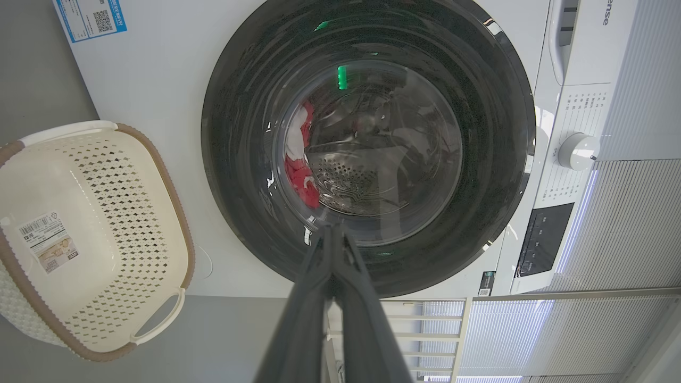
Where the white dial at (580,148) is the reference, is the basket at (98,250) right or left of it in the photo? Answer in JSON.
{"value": "left"}
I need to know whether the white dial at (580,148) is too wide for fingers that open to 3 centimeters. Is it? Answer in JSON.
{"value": true}
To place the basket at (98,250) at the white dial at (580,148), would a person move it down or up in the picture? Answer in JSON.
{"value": "up"}
